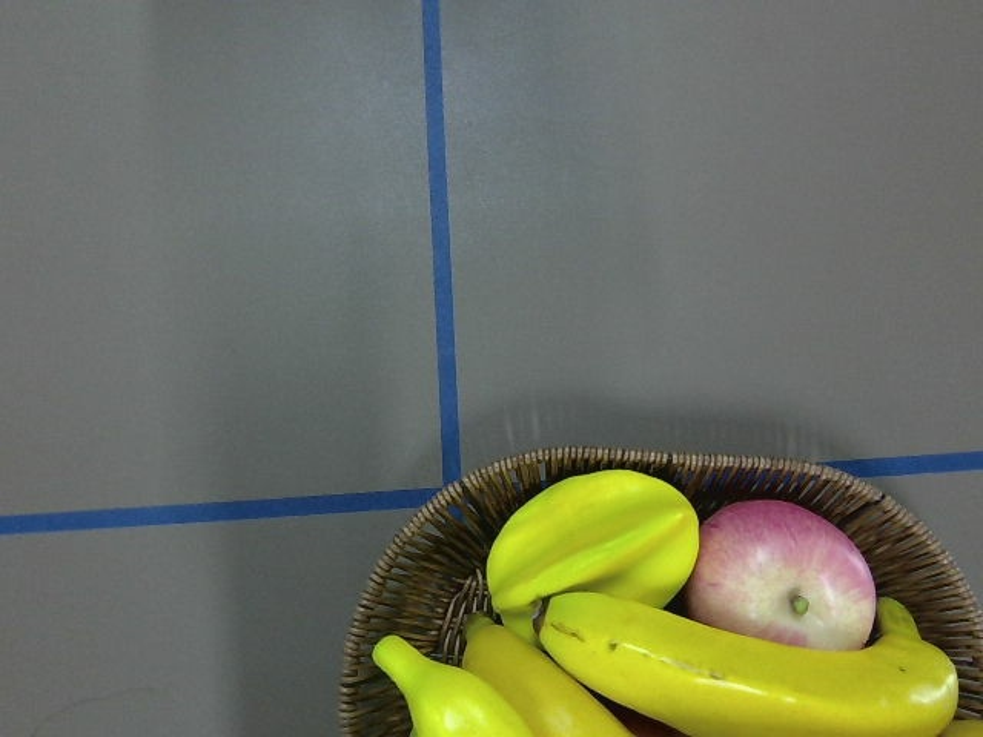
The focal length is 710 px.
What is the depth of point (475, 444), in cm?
38.8
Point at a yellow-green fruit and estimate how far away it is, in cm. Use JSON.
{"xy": [592, 538], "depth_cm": 31.3}
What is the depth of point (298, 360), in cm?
39.1
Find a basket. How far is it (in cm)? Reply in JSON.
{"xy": [412, 571], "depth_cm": 34.9}
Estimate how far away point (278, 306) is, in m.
0.394
